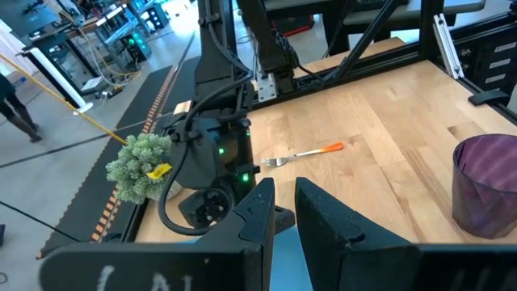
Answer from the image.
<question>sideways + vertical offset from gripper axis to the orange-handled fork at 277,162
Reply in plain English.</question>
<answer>The sideways and vertical offset from the gripper's axis to the orange-handled fork at 277,162 is 23 millimetres right and 157 millimetres down.</answer>
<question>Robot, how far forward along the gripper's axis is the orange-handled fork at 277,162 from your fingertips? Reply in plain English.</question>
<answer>In the pointing direction, the distance still to close between the jaws and the orange-handled fork at 277,162 is 406 millimetres.</answer>
